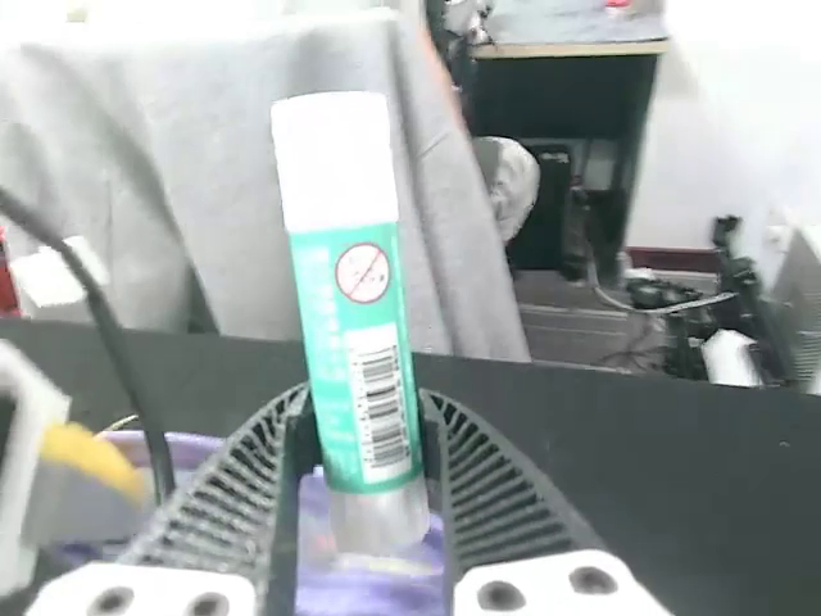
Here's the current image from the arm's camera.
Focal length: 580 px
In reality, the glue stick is 2.0 centimeters wide.
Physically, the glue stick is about 9.3 centimeters in length.
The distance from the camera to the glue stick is 11.3 centimeters.
